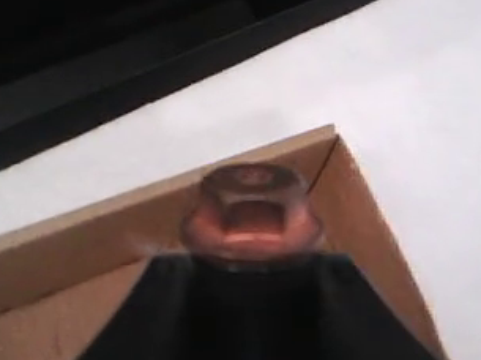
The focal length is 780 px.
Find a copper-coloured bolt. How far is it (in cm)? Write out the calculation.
Location: (253, 217)
Opposite edges: (193, 213), (313, 213)
Size in pixels = 313 - 193 = 120 px
Physical size ~ 1.7 cm
Distance = focal length * physical size / size in pixels = 780 * 1.7 / 120 = 11.1 cm
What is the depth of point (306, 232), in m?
0.104
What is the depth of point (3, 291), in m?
0.212
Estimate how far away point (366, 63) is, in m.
0.304
